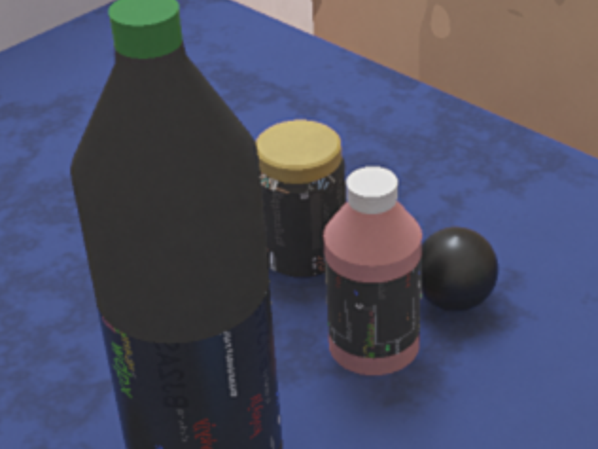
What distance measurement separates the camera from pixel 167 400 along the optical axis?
607 mm

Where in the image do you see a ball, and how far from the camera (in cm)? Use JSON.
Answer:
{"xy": [457, 269], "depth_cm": 78.1}

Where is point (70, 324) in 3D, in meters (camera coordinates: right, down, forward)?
(-0.155, 0.068, 0.829)

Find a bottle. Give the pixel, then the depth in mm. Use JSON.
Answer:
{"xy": [180, 283], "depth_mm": 559}

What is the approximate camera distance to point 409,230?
0.729m

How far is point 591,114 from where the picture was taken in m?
1.229

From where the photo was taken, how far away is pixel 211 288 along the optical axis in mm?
566

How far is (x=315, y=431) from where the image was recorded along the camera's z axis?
0.739 metres

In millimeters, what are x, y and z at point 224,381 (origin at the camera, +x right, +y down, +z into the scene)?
(-37, 79, 604)

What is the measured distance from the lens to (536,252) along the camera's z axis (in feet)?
2.837

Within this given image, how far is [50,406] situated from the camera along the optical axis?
2.521ft

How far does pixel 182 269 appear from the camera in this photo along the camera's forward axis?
55.5cm
